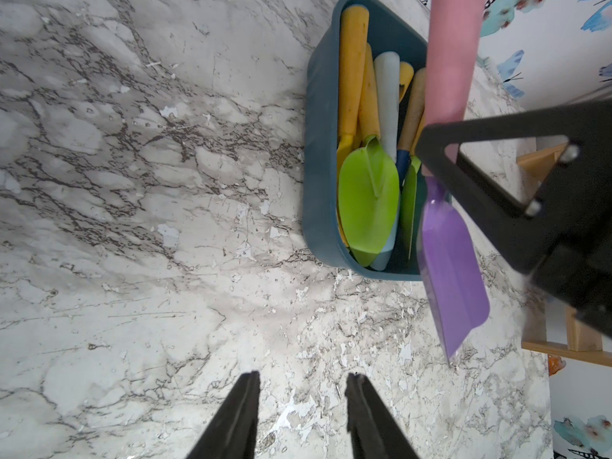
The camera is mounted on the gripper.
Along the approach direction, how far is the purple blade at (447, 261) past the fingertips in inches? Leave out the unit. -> 2.4
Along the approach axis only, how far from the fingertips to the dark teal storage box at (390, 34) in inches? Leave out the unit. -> 10.7
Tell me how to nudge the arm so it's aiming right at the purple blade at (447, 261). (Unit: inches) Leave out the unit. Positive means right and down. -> 3.2, -0.4
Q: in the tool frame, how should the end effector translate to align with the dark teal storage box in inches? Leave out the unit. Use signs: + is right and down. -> 3.7, -5.6
